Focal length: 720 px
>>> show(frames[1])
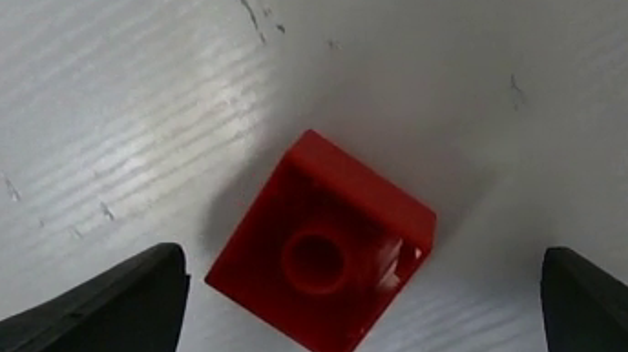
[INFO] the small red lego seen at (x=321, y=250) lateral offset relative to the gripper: Left by 0.7 centimeters.
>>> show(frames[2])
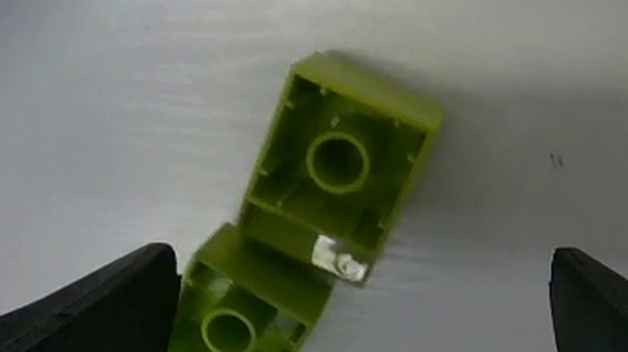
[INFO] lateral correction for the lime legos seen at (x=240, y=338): Left.
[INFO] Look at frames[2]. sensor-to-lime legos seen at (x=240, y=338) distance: 16.9 centimeters.
